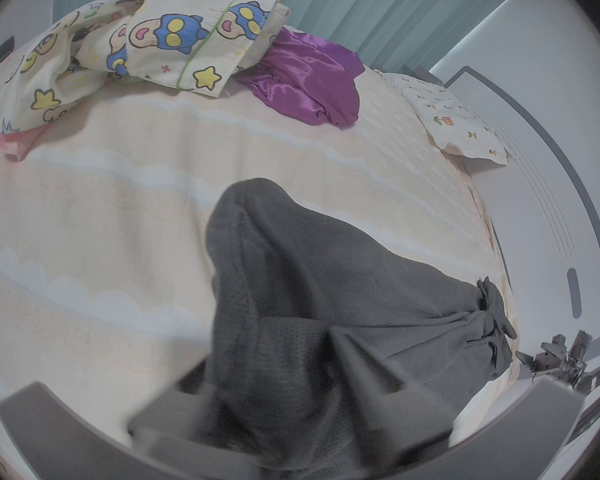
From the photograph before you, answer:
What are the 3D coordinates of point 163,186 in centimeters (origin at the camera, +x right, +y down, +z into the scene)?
(-7.7, -3.1, 8.5)

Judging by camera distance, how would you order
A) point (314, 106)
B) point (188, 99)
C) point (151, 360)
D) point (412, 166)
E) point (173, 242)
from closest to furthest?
point (151, 360), point (173, 242), point (188, 99), point (314, 106), point (412, 166)

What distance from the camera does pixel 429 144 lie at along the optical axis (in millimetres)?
466

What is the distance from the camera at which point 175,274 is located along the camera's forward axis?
0.07 metres

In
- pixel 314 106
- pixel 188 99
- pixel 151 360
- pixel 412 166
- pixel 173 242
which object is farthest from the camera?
pixel 412 166

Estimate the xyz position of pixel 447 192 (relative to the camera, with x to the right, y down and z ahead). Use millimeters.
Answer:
(333, -105, 342)

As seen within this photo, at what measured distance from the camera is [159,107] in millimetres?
100

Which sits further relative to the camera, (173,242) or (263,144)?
(263,144)

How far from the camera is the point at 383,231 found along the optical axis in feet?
0.53

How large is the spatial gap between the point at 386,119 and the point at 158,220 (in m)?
0.44

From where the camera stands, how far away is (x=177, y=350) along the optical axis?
0.06 metres

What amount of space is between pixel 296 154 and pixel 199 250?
108mm

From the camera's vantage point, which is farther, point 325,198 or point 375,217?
point 375,217

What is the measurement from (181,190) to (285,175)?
72mm

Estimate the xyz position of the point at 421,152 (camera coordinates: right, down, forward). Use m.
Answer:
(0.284, -0.201, 0.356)

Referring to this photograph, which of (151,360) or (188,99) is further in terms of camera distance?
(188,99)

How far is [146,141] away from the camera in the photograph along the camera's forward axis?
0.09m

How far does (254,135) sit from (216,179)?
0.06 meters

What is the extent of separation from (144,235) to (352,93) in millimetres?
241

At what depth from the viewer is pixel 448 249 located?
231mm

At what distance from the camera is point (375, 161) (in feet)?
0.69

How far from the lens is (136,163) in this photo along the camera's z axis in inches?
3.17

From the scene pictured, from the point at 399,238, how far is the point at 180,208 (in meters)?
0.18
